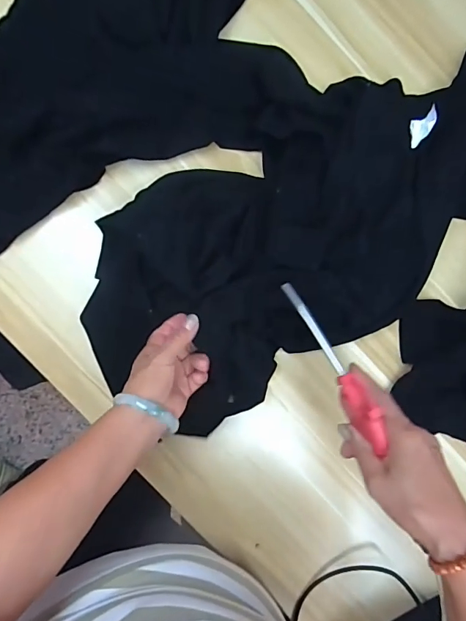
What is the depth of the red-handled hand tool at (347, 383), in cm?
37.2
